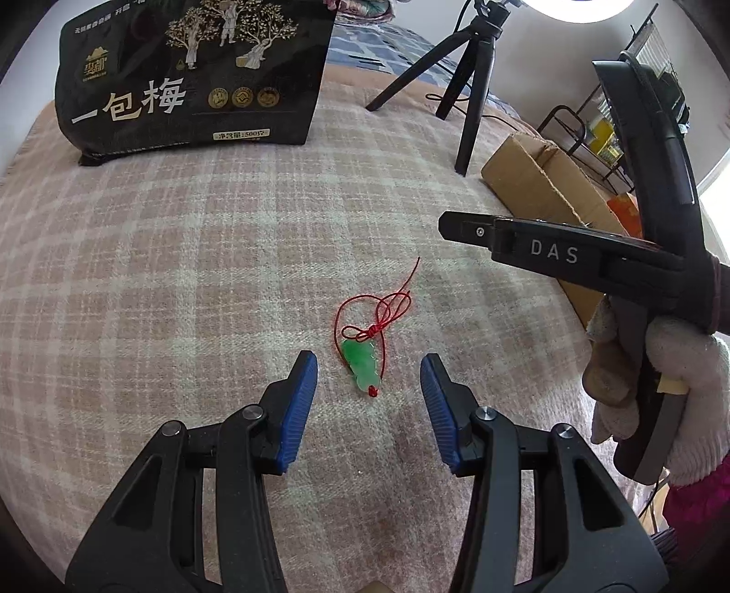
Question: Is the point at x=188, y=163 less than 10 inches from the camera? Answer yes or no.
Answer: Yes

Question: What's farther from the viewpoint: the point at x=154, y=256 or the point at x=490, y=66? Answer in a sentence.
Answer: The more distant is the point at x=490, y=66.

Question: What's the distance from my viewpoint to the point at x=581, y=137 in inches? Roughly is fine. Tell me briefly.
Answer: Looks like 47 inches.

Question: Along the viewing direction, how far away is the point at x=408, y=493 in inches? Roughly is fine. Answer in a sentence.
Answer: I'd say 5 inches.

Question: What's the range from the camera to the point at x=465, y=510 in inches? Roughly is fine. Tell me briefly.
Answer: Roughly 5 inches from the viewpoint.

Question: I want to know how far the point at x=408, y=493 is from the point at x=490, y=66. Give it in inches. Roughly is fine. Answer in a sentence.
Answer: The distance is about 14 inches.

